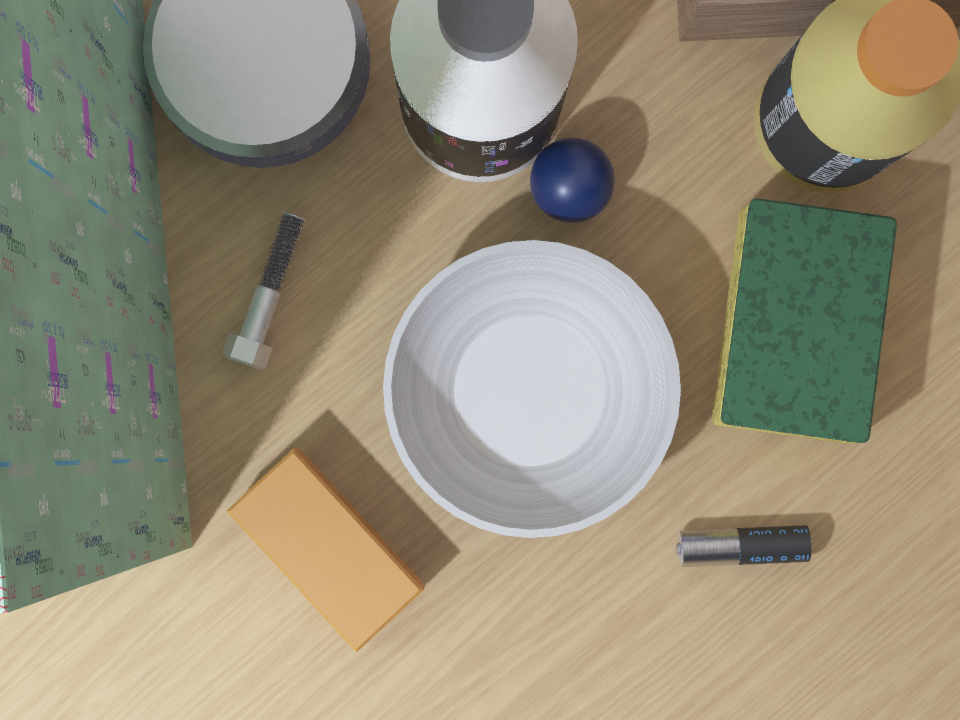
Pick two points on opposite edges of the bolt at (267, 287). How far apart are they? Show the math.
Physical size ≈ 6.1 cm
Edges: (243, 363), (292, 214)
Size in the image = √((292 − 243)² + (363 − 214)²) = 157 px
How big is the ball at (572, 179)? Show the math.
Physical size ≈ 3.2 cm
Edges: (542, 210), (602, 150)
Size in the image = √((602 − 542)² + (210 − 150)²) = 85 px
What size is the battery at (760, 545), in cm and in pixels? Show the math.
Physical size ≈ 5.2 cm
Edges: (676, 549), (811, 543)
Size in the image = √((811 − 676)² + (549 − 543)²) = 135 px
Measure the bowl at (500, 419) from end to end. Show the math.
Physical size ≈ 11.1 cm
Edges: (427, 493), (636, 284)
Size in the image = √((636 − 427)² + (493 − 284)²) = 296 px
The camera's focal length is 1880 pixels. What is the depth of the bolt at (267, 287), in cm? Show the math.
Distance = focal length × physical size ÷ size in the image = 1880 × 6.1 ÷ 157 = 73.0 cm
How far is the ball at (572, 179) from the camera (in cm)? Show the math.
Distance = focal length × physical size ÷ size in the image = 1880 × 3.2 ÷ 85 = 70.8 cm
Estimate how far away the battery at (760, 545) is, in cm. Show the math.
Distance = focal length × physical size ÷ size in the image = 1880 × 5.2 ÷ 135 = 72.4 cm
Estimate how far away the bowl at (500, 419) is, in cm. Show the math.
Distance = focal length × physical size ÷ size in the image = 1880 × 11.1 ÷ 296 = 70.5 cm
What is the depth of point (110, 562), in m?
0.565
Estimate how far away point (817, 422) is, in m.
0.708
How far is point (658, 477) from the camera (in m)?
0.739
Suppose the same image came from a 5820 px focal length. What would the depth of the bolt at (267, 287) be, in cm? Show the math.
Distance = focal length × physical size ÷ size in the image = 5820 × 6.1 ÷ 157 = 226.1 cm
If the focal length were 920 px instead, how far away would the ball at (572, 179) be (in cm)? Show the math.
Distance = focal length × physical size ÷ size in the image = 920 × 3.2 ÷ 85 = 34.6 cm
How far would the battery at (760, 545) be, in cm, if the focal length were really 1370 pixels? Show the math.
Distance = focal length × physical size ÷ size in the image = 1370 × 5.2 ÷ 135 = 52.8 cm
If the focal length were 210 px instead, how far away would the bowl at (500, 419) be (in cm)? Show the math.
Distance = focal length × physical size ÷ size in the image = 210 × 11.1 ÷ 296 = 7.9 cm
